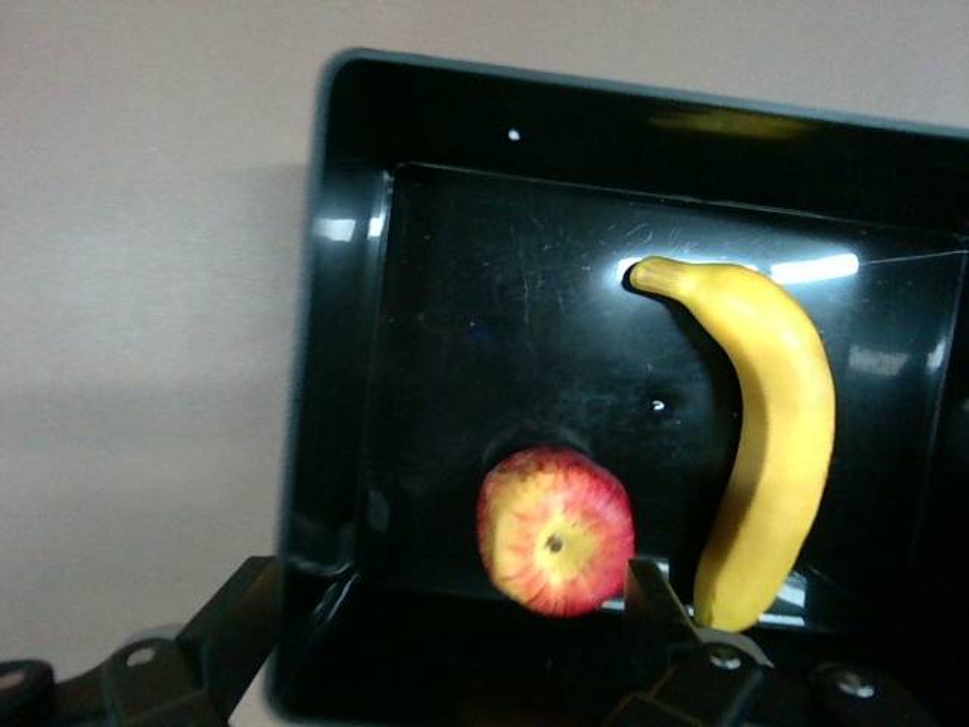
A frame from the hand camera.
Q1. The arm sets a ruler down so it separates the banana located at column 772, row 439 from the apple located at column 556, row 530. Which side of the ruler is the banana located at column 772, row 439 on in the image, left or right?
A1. right

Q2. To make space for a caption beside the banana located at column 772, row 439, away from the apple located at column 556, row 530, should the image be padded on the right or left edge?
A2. right

